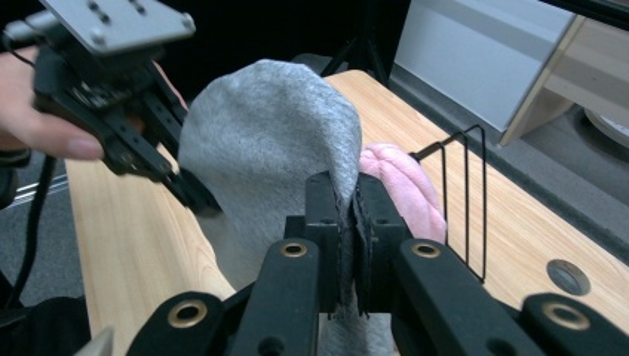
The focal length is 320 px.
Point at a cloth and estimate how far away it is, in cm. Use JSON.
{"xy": [387, 163], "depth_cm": 25.2}
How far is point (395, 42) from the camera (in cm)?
167.2
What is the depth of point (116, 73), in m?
0.187
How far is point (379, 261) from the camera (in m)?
0.077
